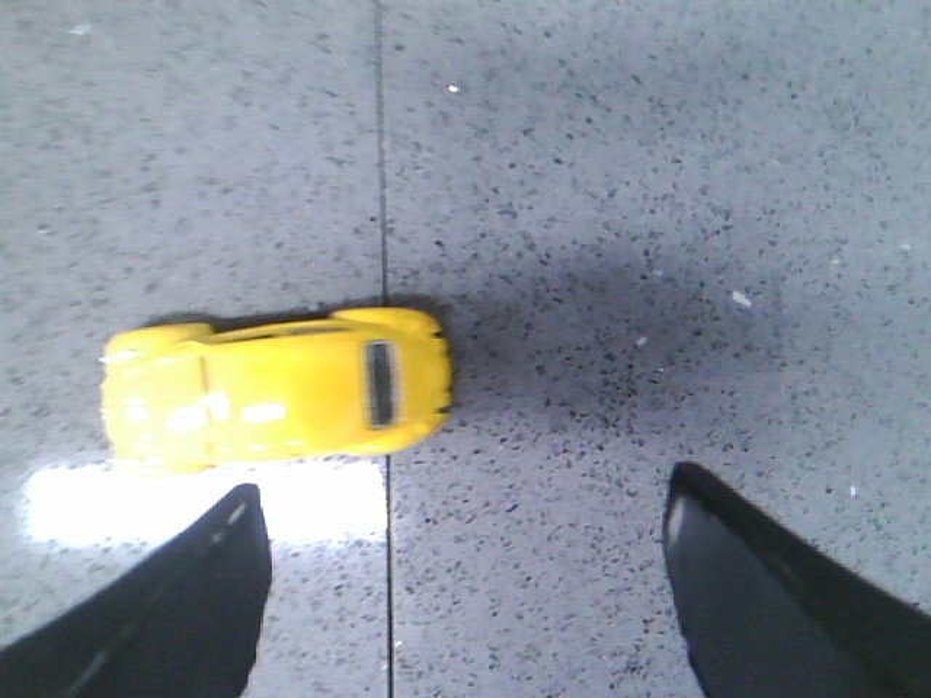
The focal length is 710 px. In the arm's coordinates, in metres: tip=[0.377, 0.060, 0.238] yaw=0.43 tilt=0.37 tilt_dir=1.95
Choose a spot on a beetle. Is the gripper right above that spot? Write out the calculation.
Beetle: at (277, 384)
Going straight down, the gripper lands at: (469, 433)
Offset right in the image ≈ -0.055 m
Offset up in the image ≈ 0.020 m
Image right, in the arm's axes = (cos(yaw), sin(yaw)) = (cos(0.43), sin(0.43)) = (0.909, 0.417)
Image up, in the arm's axes = (-sin(yaw), cos(yaw)) = (-0.417, 0.909)
Move = offset right · image right + offset up · image up = -0.055 · (0.909, 0.417) + 0.020 · (-0.417, 0.909) = (-0.058, -0.005) m
Target = tip + move = (0.377, 0.060) + (-0.058, -0.005) = (0.319, 0.055) m
Length of the move = √((-0.058)² + (-0.005)²) = 0.058 m
Lined up (within 0.02 m)? 0.058 ≥ 0.02, so no
